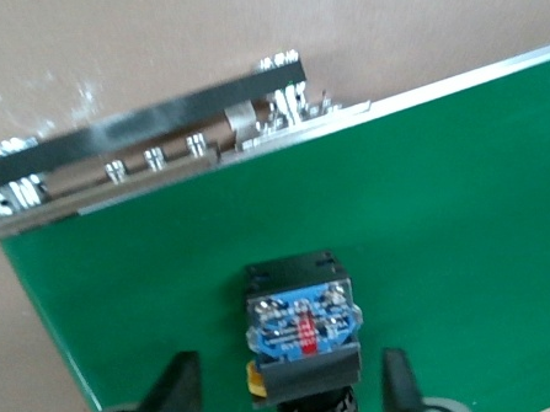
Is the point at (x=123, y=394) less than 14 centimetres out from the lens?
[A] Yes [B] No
B
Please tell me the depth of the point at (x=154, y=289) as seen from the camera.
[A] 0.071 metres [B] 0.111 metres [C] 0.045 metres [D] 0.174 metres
D
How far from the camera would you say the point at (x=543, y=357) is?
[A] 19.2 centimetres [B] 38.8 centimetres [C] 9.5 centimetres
A
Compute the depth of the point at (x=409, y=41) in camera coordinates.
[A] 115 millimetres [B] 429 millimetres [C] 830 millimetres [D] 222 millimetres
D
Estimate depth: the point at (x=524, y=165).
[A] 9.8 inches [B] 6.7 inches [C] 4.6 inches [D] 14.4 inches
B
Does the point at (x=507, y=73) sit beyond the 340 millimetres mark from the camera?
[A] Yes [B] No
B
